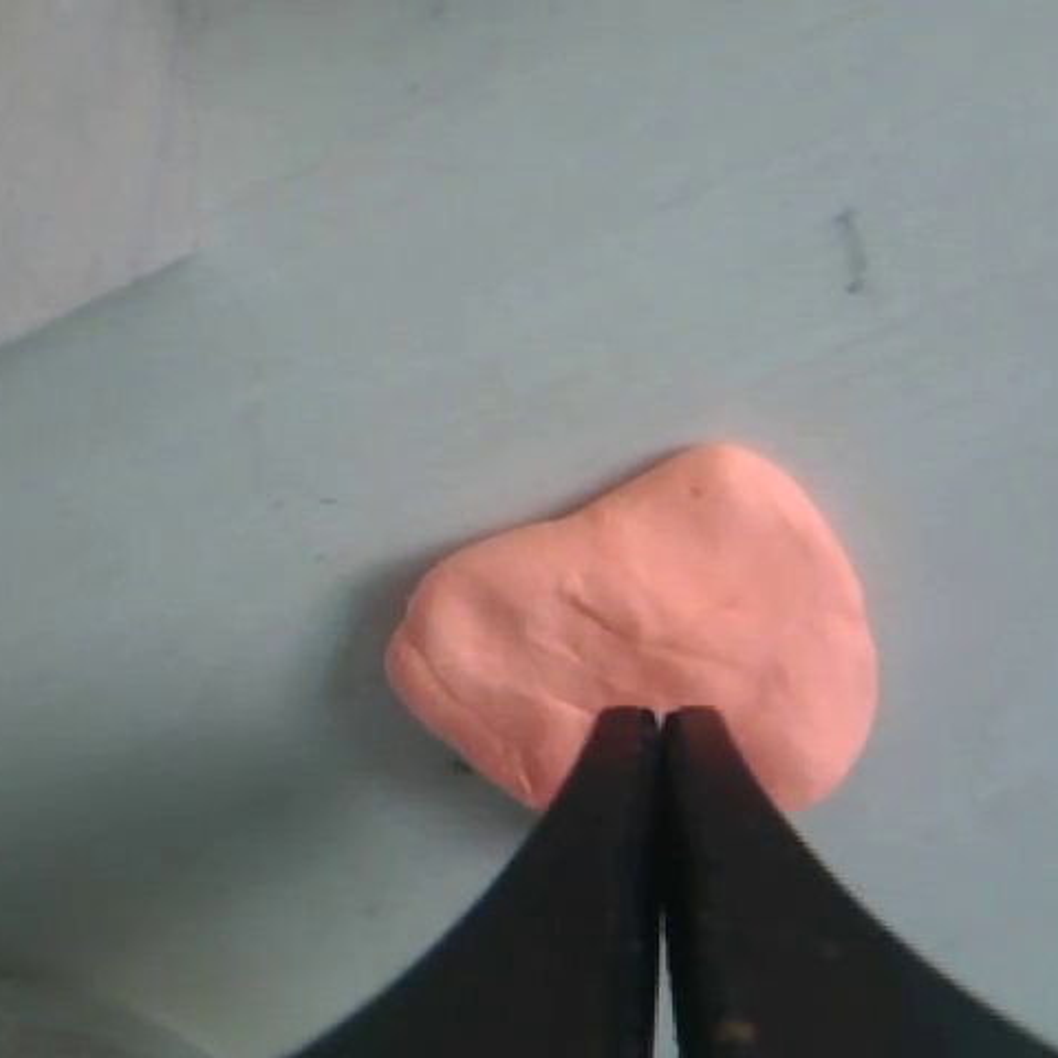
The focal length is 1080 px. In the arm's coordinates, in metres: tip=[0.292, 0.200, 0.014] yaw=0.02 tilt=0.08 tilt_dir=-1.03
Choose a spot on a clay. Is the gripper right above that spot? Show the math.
Clay: pixel (702, 585)
Where the gripper would land: (654, 660)
Gap right in the image ≈ 0.006 m
Gap up in the image ≈ 0.011 m
Image right, in the arm's axes = (cos(yaw), sin(yaw)) = (cos(0.02), sin(0.02)) = (1.000, 0.020)
Image up, in the arm's axes = (-sin(yaw), cos(yaw)) = (-0.020, 1.000)
Move = gap right · image right + gap up · image up = 0.006 · (1.000, 0.020) + 0.011 · (-0.020, 1.000) = (0.006, 0.011) m
New position = tip + move = (0.292, 0.200) + (0.006, 0.011) = (0.298, 0.211) m
Distance to move = √(0.006² + 0.011²) = 0.013 m
Lined up (within 0.02 m)? 0.013 < 0.02, so yes
